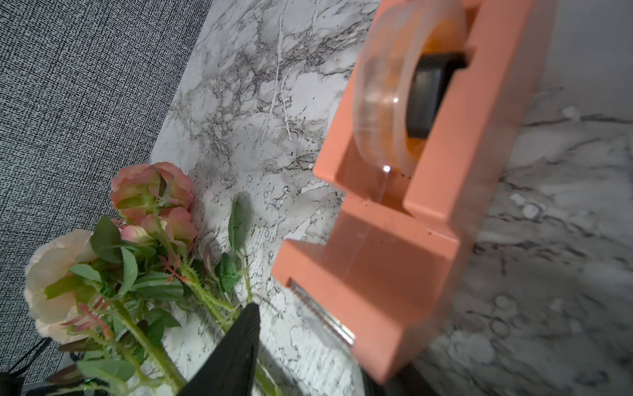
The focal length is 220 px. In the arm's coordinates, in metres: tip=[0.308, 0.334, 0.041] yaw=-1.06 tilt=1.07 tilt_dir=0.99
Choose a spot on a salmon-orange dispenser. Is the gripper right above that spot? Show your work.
Salmon-orange dispenser: pixel (442, 85)
Where the gripper would land: (345, 316)
Offset right in the image ≈ 0.068 m
Offset up in the image ≈ 0.052 m
Image right, in the arm's axes = (cos(yaw), sin(yaw)) = (cos(-1.06), sin(-1.06)) = (0.489, -0.872)
Image up, in the arm's axes = (-sin(yaw), cos(yaw)) = (0.872, 0.489)
Move = offset right × image right + offset up × image up = 0.068 × (0.489, -0.872) + 0.052 × (0.872, 0.489) = (0.079, -0.034) m
Goal = tip + move = (0.308, 0.334) + (0.079, -0.034) = (0.387, 0.300) m
Length of the move = √(0.079² + (-0.034)²) = 0.086 m
Lined up (within 0.02 m)? 0.086 ≥ 0.02, so no
